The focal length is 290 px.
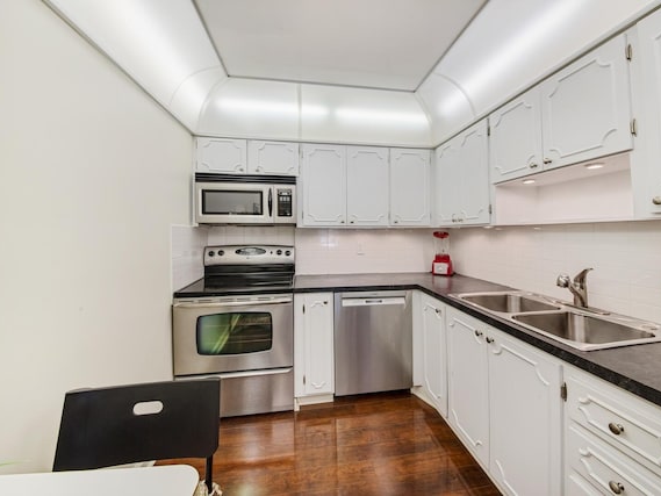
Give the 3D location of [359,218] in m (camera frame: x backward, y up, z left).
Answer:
(-2.67, 0.27, -0.27)

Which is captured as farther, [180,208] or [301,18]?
[180,208]

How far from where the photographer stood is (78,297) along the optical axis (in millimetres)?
1199

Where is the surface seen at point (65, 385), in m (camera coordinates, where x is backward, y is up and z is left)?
(-1.13, -0.52, 1.00)

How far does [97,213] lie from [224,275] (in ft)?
4.75

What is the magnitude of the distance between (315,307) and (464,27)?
2154 mm

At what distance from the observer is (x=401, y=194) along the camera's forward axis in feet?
8.95

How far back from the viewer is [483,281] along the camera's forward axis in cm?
245

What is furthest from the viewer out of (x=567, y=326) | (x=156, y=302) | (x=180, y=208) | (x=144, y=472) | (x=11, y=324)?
(x=180, y=208)

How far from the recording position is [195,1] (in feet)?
5.43

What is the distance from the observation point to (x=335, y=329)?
2300 mm

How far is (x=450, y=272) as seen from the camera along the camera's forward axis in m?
2.80

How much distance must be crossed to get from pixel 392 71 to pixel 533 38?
1.05 meters

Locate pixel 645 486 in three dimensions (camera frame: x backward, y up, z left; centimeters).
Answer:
(-78, -67, -88)

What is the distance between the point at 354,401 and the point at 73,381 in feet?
6.07

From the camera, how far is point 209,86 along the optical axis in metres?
2.33

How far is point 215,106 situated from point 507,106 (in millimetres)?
2169

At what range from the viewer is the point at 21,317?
0.96 meters

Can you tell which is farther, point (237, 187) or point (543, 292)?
point (237, 187)

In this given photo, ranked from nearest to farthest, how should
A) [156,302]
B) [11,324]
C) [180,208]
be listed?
1. [11,324]
2. [156,302]
3. [180,208]

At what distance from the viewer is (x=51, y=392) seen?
3.50 ft

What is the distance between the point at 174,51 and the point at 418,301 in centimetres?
241
